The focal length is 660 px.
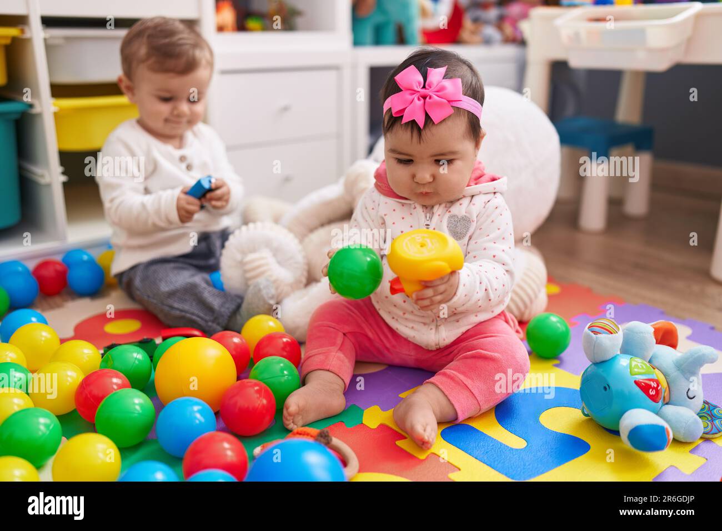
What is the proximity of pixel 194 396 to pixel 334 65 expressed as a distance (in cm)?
132

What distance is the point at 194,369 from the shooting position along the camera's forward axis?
1.02m

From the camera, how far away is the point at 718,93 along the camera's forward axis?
244cm

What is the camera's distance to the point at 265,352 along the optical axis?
117cm

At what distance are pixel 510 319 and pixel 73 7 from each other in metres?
1.20

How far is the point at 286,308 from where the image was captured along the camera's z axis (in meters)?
1.35

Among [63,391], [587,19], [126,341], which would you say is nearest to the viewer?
[63,391]

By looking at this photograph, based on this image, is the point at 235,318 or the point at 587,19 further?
the point at 587,19

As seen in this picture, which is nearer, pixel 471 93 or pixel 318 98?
pixel 471 93

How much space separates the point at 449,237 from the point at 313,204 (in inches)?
26.7

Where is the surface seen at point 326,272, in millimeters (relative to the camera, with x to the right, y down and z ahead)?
(-55, 12, 1074)

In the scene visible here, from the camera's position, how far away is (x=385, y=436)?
3.29ft

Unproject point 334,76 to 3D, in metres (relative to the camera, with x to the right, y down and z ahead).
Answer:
(-0.08, -0.59, 2.05)

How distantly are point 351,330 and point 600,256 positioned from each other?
3.34ft

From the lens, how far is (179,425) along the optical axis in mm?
919

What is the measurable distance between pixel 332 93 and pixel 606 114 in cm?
135

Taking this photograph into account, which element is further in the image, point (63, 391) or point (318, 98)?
point (318, 98)

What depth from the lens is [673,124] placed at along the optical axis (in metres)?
2.62

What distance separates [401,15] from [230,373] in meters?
1.59

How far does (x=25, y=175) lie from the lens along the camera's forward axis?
5.68 ft

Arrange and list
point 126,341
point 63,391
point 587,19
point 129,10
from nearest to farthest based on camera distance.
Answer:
1. point 63,391
2. point 126,341
3. point 129,10
4. point 587,19
